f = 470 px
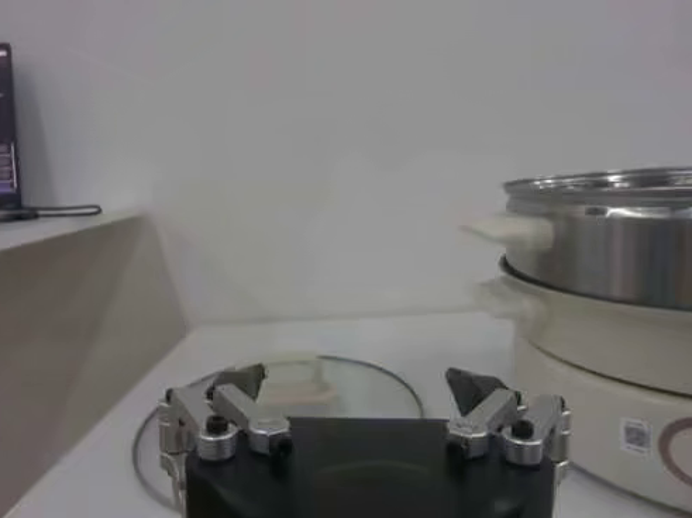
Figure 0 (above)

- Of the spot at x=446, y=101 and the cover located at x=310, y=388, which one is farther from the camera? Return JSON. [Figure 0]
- {"estimate": "spot at x=446, y=101"}
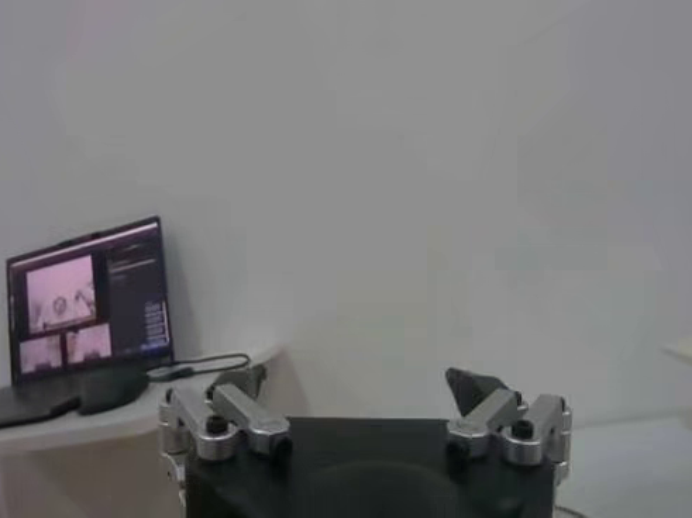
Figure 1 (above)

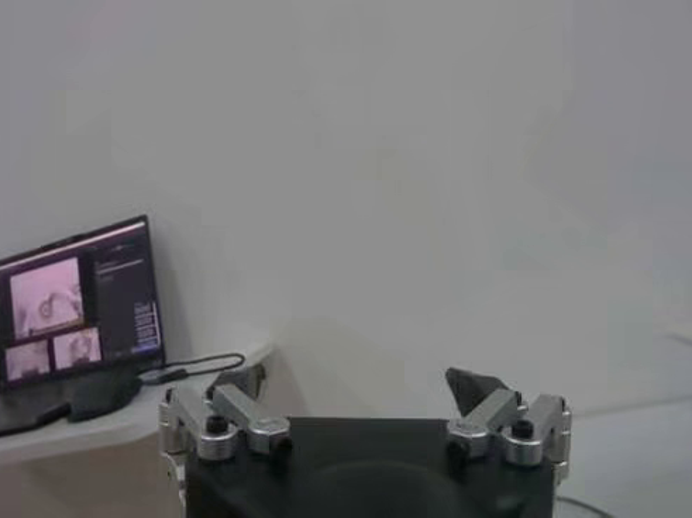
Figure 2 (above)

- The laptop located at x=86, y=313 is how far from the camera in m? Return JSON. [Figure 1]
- {"estimate_m": 0.844}
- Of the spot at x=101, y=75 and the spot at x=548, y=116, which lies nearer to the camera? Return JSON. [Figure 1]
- {"estimate": "spot at x=548, y=116"}
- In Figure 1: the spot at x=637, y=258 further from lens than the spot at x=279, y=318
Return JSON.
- {"estimate": false}
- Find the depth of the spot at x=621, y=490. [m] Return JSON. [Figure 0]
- {"estimate_m": 0.348}
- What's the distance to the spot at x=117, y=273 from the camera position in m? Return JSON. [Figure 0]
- {"estimate_m": 0.792}
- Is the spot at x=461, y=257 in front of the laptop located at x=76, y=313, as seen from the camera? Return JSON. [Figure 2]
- {"estimate": true}
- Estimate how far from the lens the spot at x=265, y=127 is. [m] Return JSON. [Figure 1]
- {"estimate_m": 0.795}
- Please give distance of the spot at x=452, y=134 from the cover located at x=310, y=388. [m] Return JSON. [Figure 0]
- {"estimate_m": 0.437}
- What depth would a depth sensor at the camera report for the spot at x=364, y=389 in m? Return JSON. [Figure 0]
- {"estimate_m": 0.537}
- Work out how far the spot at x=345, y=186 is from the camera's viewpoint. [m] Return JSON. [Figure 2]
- {"estimate_m": 0.741}
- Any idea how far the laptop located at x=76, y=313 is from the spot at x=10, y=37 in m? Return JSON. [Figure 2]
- {"estimate_m": 0.559}
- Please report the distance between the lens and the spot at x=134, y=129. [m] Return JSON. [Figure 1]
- {"estimate_m": 0.862}
